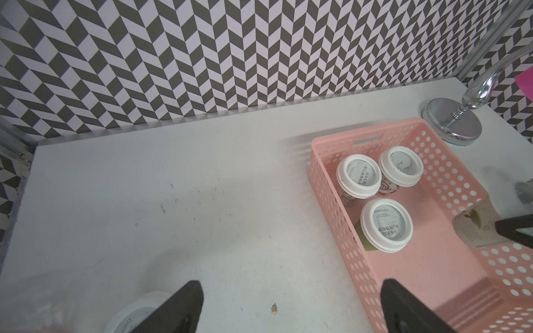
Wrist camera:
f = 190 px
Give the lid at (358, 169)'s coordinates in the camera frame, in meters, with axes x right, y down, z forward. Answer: 0.129, -0.012, 0.313
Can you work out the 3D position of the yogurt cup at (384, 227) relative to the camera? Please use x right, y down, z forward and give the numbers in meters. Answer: 0.149, 0.068, 0.272
